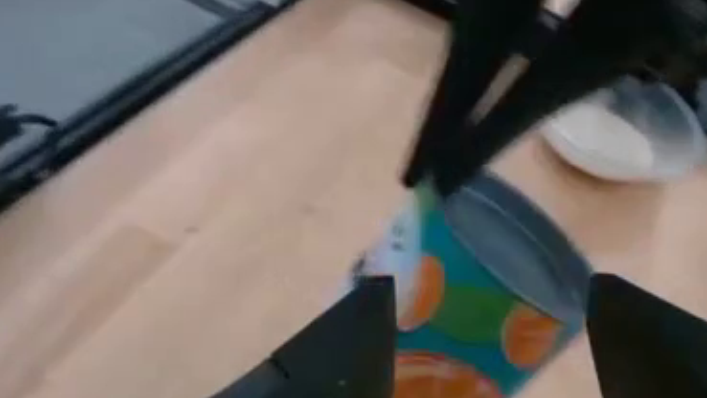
the orange-fruit label seen at (474, 309) → the surface at (303, 297) length (m): 0.234
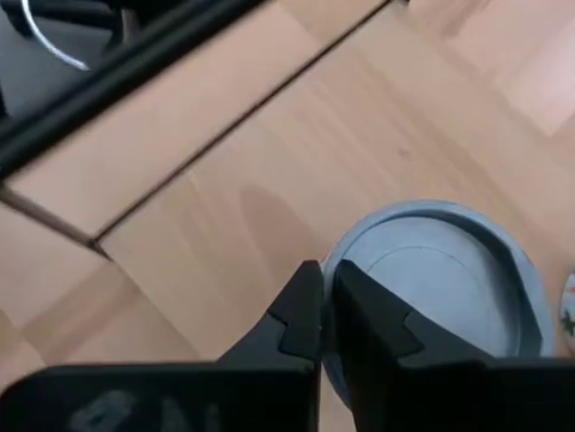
the blue-grey can seen at (437, 288) → the surface at (478, 323) length (m): 0.015
